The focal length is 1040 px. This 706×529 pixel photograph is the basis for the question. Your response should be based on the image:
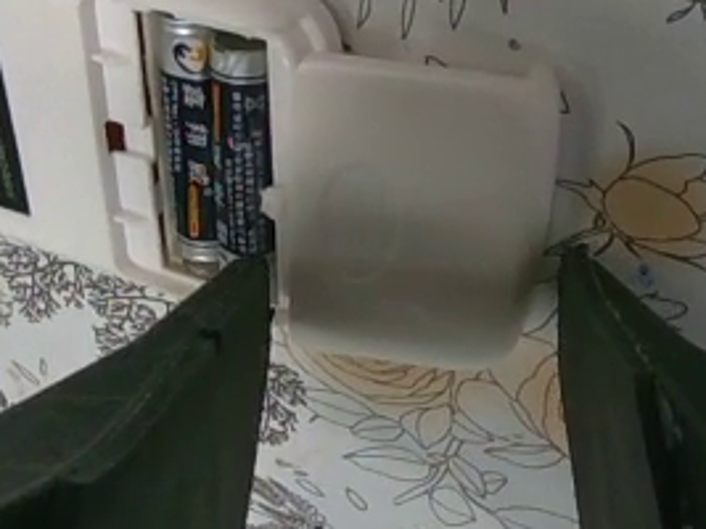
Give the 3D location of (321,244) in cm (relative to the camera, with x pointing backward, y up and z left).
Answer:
(-14.8, 0.3, 0.4)

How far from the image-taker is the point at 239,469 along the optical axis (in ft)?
0.419

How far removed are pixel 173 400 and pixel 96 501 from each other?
2.1cm

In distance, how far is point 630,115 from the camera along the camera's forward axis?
0.432 feet

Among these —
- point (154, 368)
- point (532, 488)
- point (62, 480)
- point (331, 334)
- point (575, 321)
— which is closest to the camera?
point (62, 480)

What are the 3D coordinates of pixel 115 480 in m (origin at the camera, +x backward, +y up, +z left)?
(-0.079, -0.015, 0.017)

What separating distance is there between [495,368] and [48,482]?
0.103 metres

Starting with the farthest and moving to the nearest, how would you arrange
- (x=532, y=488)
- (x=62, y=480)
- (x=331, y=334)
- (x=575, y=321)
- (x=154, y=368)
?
(x=532, y=488)
(x=331, y=334)
(x=575, y=321)
(x=154, y=368)
(x=62, y=480)

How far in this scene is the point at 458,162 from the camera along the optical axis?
0.441 feet

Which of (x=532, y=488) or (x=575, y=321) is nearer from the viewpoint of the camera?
(x=575, y=321)

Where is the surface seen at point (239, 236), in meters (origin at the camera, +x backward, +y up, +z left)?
(-0.157, 0.004, 0.017)

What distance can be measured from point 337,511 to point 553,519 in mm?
46

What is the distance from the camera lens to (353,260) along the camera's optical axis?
148 mm

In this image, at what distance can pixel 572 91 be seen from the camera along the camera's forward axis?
0.134 meters

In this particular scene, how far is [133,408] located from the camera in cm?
9.3

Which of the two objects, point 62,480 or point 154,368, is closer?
point 62,480

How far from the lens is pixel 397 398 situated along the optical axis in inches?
7.18

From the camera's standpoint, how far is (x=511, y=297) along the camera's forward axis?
14.4 centimetres

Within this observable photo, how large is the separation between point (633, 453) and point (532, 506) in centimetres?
8.7

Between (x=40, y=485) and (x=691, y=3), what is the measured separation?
9.0 cm

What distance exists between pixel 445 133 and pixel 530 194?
0.014m

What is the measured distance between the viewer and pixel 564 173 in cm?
14.1
